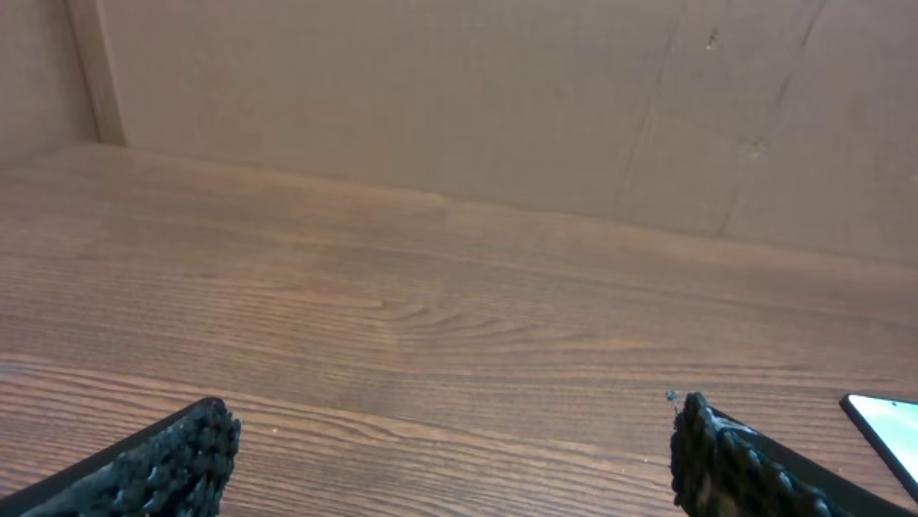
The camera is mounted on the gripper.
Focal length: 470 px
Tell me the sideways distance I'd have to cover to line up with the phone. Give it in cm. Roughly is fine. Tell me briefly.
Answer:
Approximately 32 cm to the right.
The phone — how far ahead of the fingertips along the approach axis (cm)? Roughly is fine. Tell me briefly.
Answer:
The phone: 19 cm.
